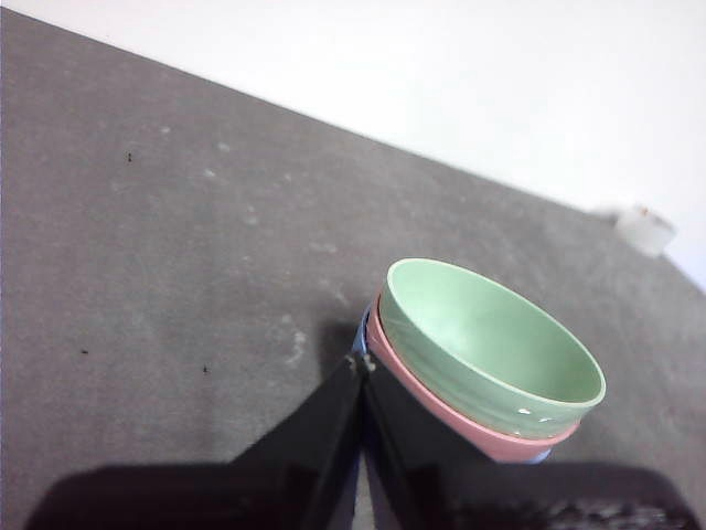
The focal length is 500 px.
Relative to my fingers, the green bowl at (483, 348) is on my right.
Along where the gripper points, the separation between its tips and the green bowl is 23.5 cm.
